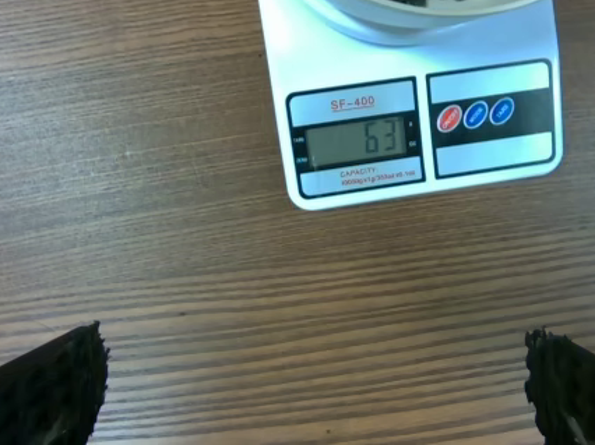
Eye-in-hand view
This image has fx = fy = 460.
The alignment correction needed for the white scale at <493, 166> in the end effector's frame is 0.091 m right and 0.022 m down.
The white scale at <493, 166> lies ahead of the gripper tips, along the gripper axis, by 0.156 m.
